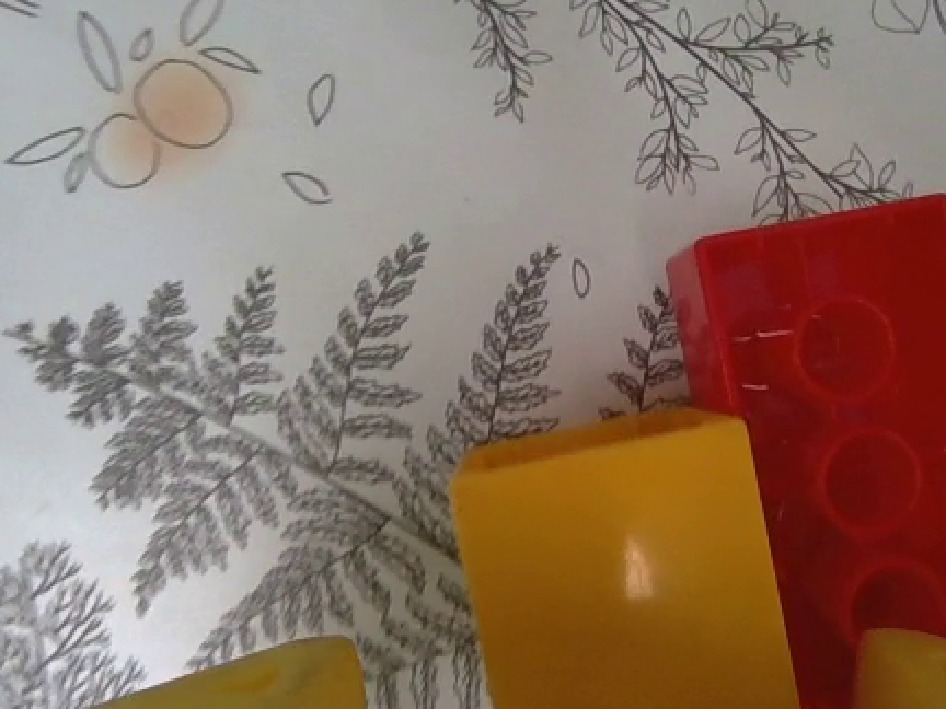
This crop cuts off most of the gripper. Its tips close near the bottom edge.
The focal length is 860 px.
What is the separation between the fingertips and the red lego brick @ (857, 419) (cm)? Use a full sentence.
The red lego brick @ (857, 419) is located 4.1 cm from the end effector's fingertips.

In 3D, how far are the fingertips from the yellow lego brick @ (627, 646) (cm)? Use a full sentence.
The gap from the gripper tips to the yellow lego brick @ (627, 646) is around 0.8 cm.

